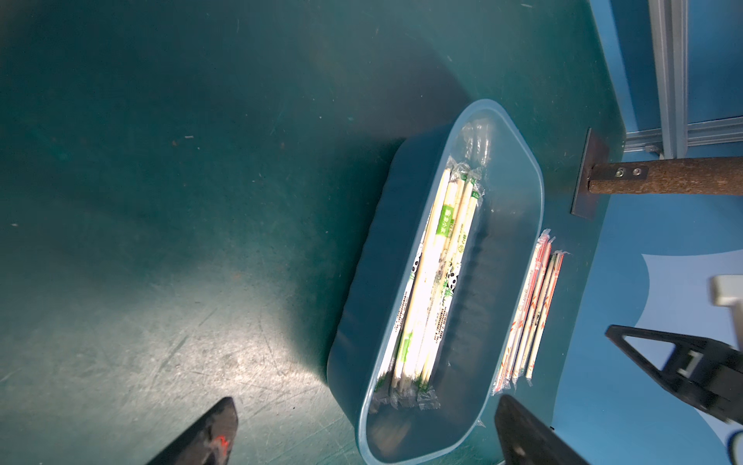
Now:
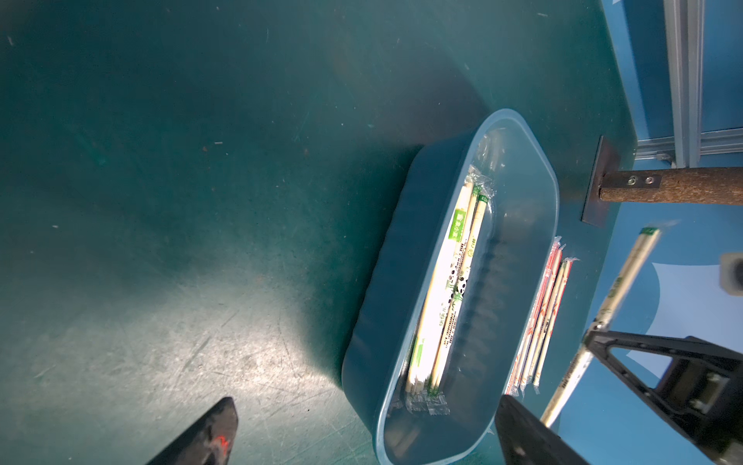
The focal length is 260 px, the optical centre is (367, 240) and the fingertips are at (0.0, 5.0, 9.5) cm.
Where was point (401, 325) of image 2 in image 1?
[381, 322]
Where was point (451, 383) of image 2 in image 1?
[441, 377]
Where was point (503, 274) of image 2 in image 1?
[491, 267]
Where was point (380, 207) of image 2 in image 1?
[363, 201]
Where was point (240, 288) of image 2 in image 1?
[218, 286]
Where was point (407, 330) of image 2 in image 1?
[387, 327]
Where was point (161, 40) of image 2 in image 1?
[124, 30]
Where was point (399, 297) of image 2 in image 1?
[380, 293]
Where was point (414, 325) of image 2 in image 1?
[396, 321]
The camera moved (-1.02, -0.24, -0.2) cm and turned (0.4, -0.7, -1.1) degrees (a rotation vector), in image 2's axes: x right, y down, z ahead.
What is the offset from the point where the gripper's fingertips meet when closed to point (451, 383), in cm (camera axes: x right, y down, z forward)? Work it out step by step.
Match in image 1: (441, 377)
Lens distortion: small
With the camera's turn undone = (441, 377) rotated by (-0.4, 0.7, 1.1) degrees = (442, 381)
Disparity in x = 442 − 451 = -9 px, too small to triangulate
Estimated depth ≈ 27.9 cm
Right of the camera ≈ 9.0 cm
Down from the camera ≈ 14.3 cm
Offset = (right, down, depth) − fingertips = (9.0, 14.3, 27.9) − (0.0, 5.0, 9.5) = (9.0, 9.3, 18.4) cm
Would the fingertips close on that exact spot? no
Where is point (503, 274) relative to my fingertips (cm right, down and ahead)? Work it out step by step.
Match in image 1: (491, 267)
Lens distortion: small
With the camera's turn undone = (491, 267) rotated by (-0.4, 0.7, 1.1) degrees = (494, 271)
Disparity in x = 494 − 503 = -9 px, too small to triangulate
Estimated depth ≈ 27.4 cm
Right of the camera ≈ 14.3 cm
Down from the camera ≈ 3.3 cm
Offset = (right, down, depth) − fingertips = (14.3, 3.3, 27.4) − (0.0, 5.0, 9.5) = (14.3, -1.7, 17.9) cm
Would the fingertips close on that exact spot? no
